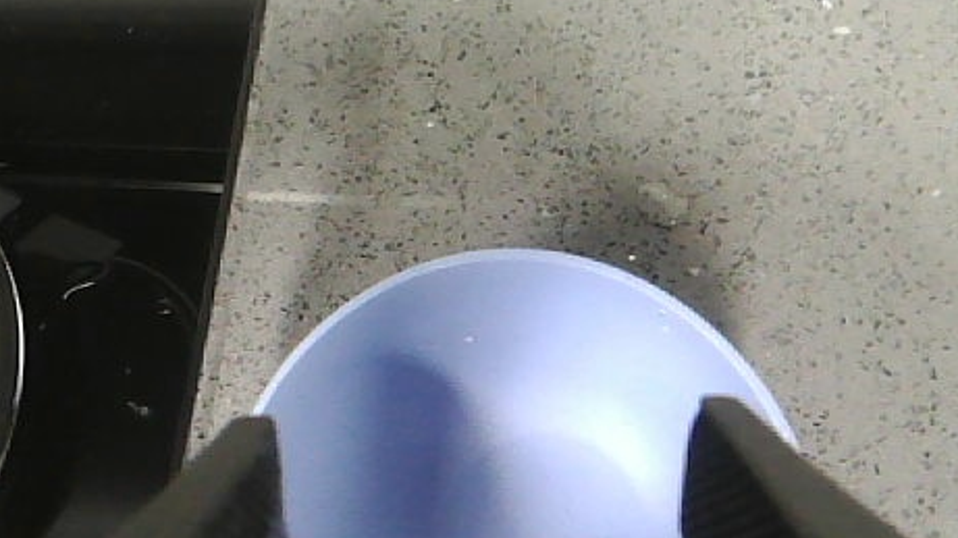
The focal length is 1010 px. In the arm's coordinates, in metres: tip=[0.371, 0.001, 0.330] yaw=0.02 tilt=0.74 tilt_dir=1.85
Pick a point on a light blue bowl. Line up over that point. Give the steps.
Light blue bowl: at (487, 414)
Going straight down, the gripper lands at: (644, 536)
Offset right in the picture ≈ -0.045 m
Offset up in the picture ≈ 0.037 m
Picture right, in the arm's axes = (cos(yaw), sin(yaw)) = (cos(0.02), sin(0.02)) = (1.000, 0.020)
Picture up, in the arm's axes = (-sin(yaw), cos(yaw)) = (-0.020, 1.000)
Move = offset right × picture right + offset up × picture up = -0.045 × (1.000, 0.020) + 0.037 × (-0.020, 1.000) = (-0.046, 0.036) m
Target = tip + move = (0.371, 0.001) + (-0.046, 0.036) = (0.325, 0.037) m
Distance to move = √((-0.046)² + 0.036²) = 0.058 m
Lined up already (within 0.02 m)? 0.058 ≥ 0.02, so no
